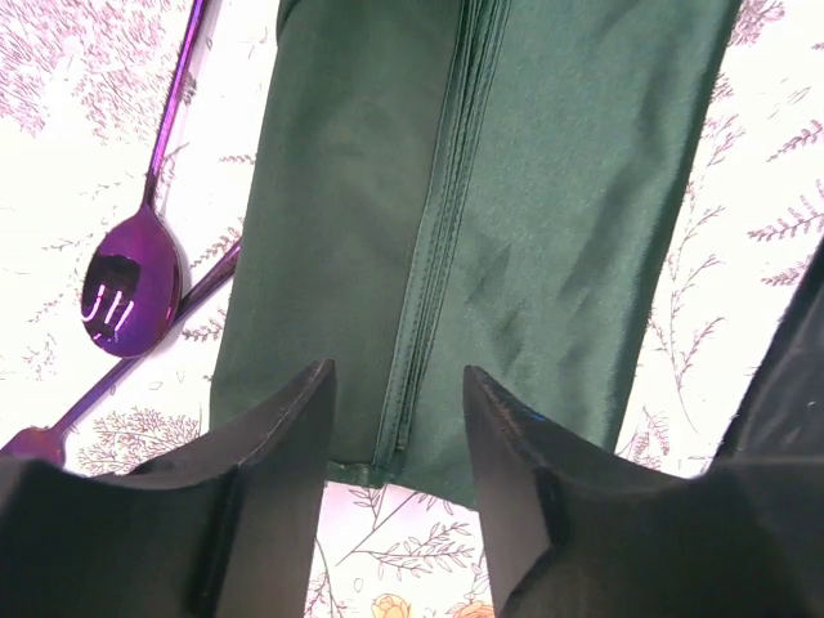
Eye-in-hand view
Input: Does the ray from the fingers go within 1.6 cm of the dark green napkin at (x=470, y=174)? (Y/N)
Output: N
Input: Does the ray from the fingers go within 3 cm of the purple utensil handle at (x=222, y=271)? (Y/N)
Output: N
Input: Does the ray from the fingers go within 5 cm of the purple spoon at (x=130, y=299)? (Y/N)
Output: N
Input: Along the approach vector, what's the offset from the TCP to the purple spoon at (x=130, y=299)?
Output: 4.2 cm
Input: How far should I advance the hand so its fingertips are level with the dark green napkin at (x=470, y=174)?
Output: 8.5 cm
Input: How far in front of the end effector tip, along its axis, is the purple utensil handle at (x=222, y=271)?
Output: 6.0 cm
